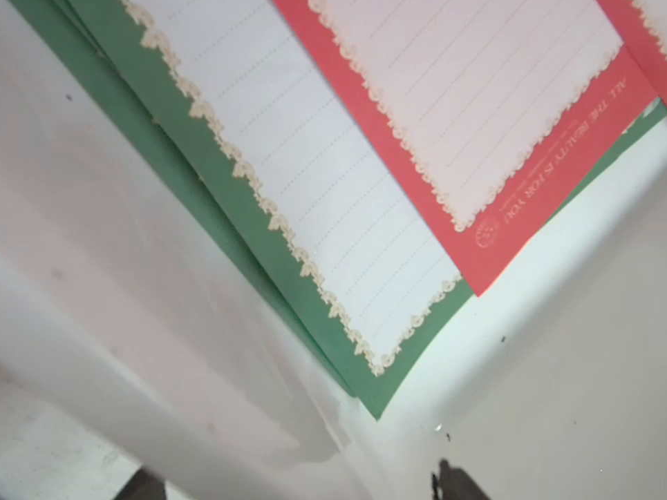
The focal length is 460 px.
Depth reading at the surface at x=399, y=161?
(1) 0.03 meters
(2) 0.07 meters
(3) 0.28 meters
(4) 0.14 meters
4
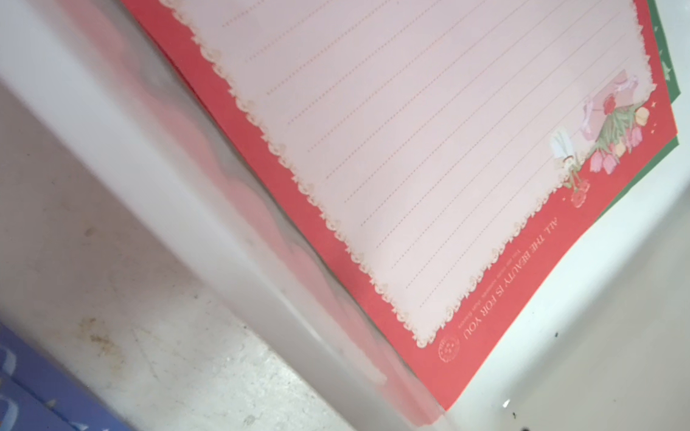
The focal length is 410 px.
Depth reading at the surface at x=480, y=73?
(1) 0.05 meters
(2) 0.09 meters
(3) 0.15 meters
3
